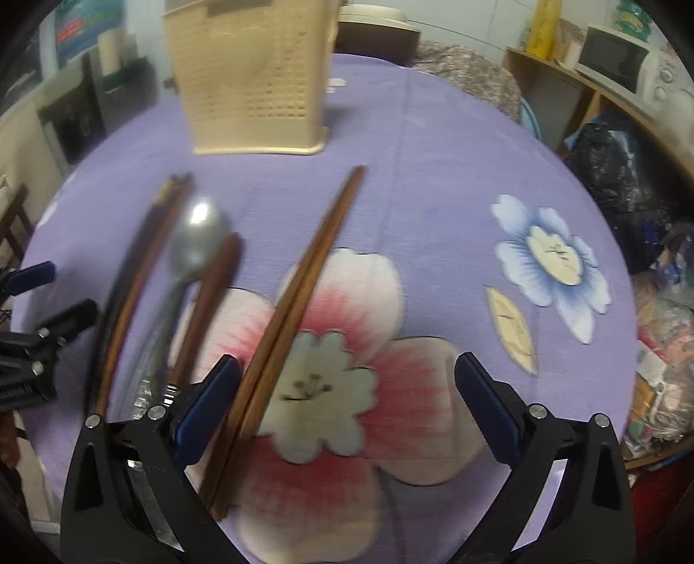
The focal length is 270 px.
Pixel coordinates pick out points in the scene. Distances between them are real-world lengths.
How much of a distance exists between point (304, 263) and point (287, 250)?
15 mm

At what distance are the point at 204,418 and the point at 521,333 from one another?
16.6 centimetres

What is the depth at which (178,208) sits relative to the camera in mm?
166

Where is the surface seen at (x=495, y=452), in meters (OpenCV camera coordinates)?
(0.049, 0.057, 0.064)

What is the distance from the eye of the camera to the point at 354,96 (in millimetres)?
314

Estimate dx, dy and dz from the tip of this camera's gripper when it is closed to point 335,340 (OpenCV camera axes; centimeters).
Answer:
(-0.7, -0.7, -0.3)

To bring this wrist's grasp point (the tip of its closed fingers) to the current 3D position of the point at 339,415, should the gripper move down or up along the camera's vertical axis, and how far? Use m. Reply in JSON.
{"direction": "down", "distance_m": 0.023}

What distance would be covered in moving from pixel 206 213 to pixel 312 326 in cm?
9.7

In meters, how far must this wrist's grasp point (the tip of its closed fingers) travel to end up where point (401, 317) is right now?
0.032

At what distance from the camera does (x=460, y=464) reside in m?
0.094

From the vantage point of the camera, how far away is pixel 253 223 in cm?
16.4

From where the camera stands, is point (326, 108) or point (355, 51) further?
point (355, 51)

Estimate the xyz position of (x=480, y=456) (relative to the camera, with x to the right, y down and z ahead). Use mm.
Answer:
(64, 85, 96)

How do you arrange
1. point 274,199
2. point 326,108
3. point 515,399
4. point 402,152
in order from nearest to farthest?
point 515,399 → point 274,199 → point 402,152 → point 326,108

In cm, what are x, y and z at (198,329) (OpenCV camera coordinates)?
(-7.5, 2.5, 11.7)

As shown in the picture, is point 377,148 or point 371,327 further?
point 377,148

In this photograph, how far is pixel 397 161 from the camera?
0.218 meters

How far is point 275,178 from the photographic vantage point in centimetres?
19.2

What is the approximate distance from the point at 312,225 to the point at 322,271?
0.119 ft

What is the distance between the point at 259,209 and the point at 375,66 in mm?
489

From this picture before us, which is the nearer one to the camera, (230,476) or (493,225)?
(230,476)

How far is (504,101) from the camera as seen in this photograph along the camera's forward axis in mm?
571

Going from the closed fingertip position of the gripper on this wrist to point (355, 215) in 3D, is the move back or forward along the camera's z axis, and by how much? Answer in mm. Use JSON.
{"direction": "forward", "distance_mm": 45}

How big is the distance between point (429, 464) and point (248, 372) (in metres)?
0.093

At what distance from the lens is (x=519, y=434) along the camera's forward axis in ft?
0.187

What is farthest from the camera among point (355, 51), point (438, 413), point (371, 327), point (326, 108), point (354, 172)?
point (355, 51)

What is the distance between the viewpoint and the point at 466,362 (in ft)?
0.321
